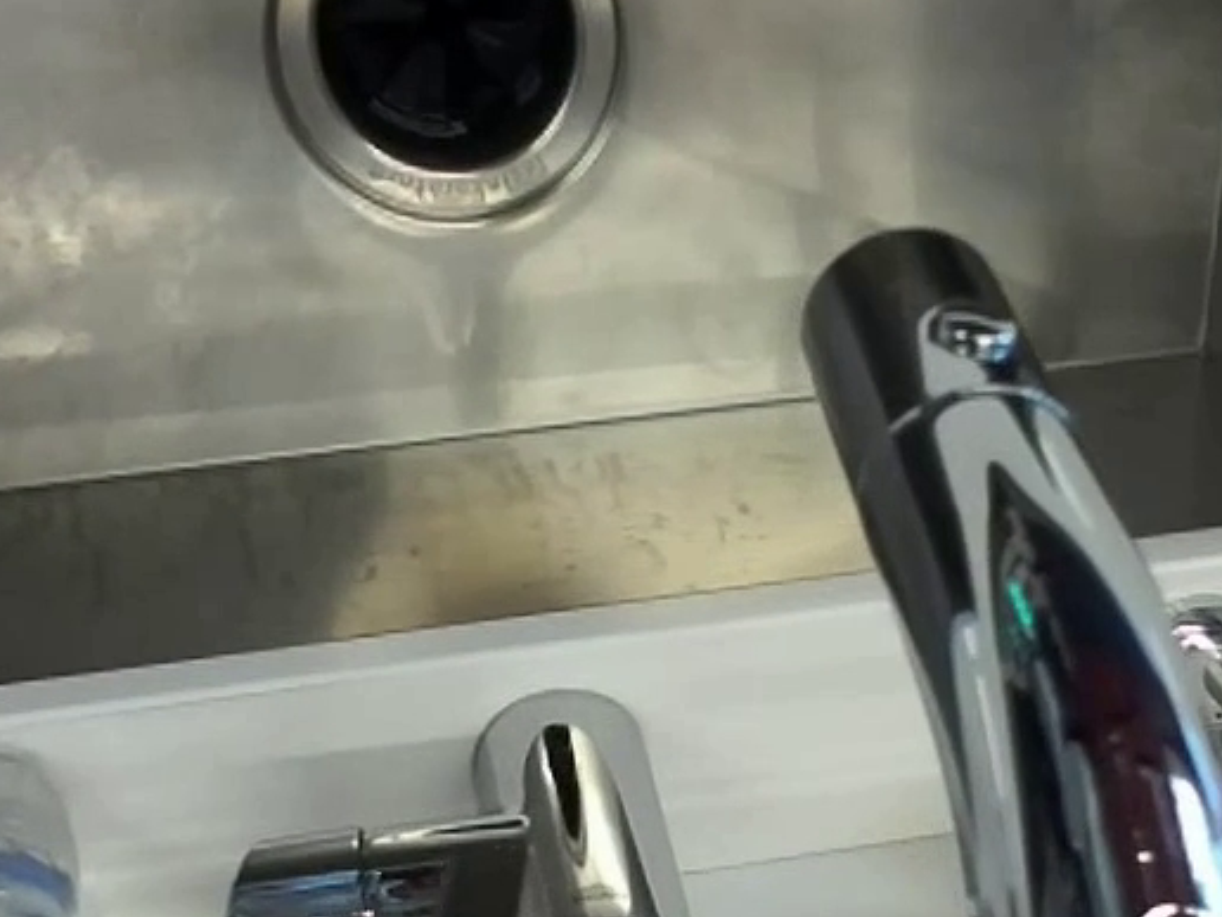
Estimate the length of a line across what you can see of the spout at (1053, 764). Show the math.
Actual size ~ 2.8 cm
Edges: (946, 788), (1215, 730)
Size in pixels = sqrt((1215 - 946)**2 + (788 - 730)**2) = 275 px
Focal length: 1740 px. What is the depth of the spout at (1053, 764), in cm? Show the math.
Distance = focal length * actual size / size in pixels = 1740 * 2.8 / 275 = 17.7 cm
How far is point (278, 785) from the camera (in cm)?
51.9
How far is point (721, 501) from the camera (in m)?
0.598
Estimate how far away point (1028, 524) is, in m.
0.189
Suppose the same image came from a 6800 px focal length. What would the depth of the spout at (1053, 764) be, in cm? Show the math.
Distance = focal length * actual size / size in pixels = 6800 * 2.8 / 275 = 69.2 cm
